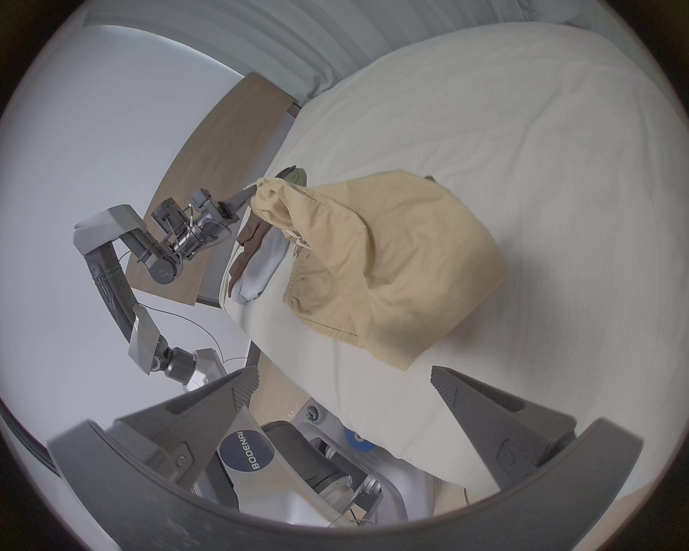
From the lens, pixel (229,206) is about 32 centimeters away.
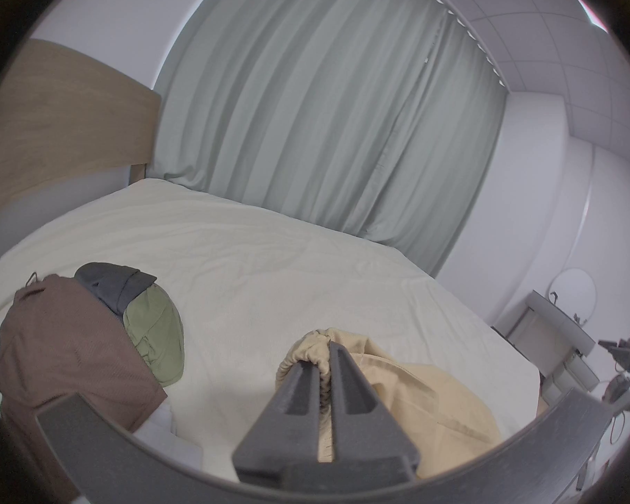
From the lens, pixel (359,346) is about 11 centimeters away.
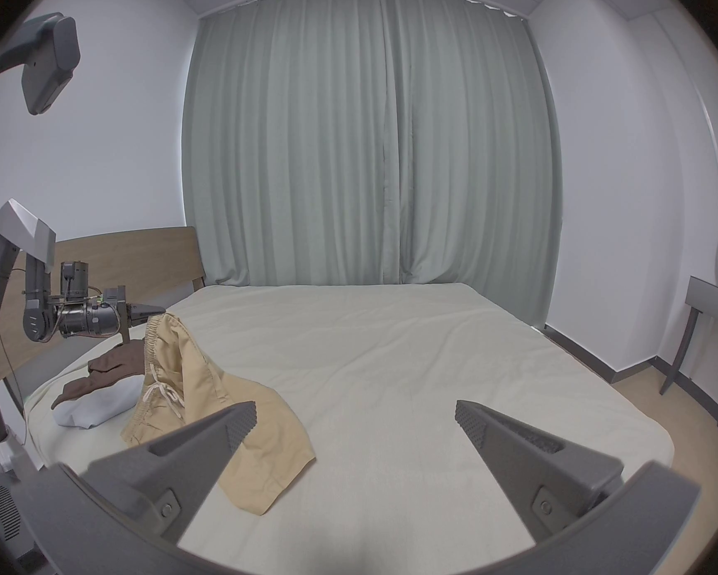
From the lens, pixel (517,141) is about 113 centimeters away.
